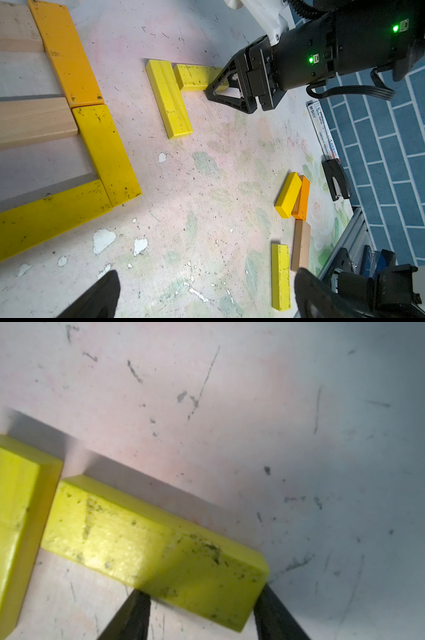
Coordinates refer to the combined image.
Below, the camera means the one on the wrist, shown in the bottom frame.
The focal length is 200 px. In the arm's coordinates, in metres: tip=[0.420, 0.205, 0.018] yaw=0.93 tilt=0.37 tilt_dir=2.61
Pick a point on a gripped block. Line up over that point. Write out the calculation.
Gripped block: at (155, 548)
Going straight down, the gripper lands at: (197, 589)
Gap right in the image ≈ -0.015 m
Gap up in the image ≈ 0.025 m
Image right, in the arm's axes = (cos(yaw), sin(yaw)) = (cos(0.93), sin(0.93)) = (0.598, 0.802)
Image up, in the arm's axes = (-sin(yaw), cos(yaw)) = (-0.802, 0.598)
Move = gap right × image right + gap up × image up = -0.015 × (0.598, 0.802) + 0.025 × (-0.802, 0.598) = (-0.029, 0.003) m
Target = tip + move = (0.420, 0.205) + (-0.029, 0.003) = (0.391, 0.208) m
Length of the move = √((-0.029)² + 0.003²) = 0.029 m
Already lined up (within 0.02 m)? 0.029 ≥ 0.02, so no
